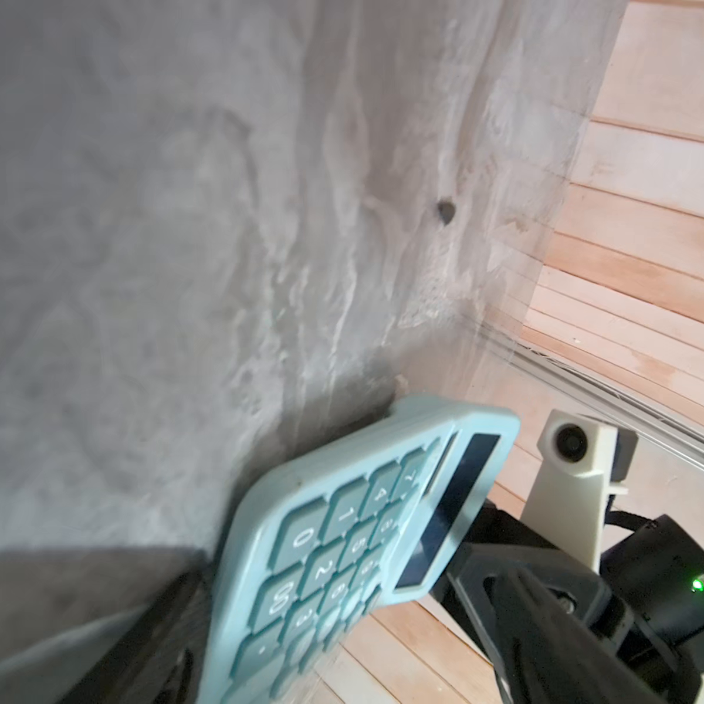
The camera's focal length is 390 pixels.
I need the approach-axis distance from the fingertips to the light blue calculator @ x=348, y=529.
1.5 cm in the pointing direction.
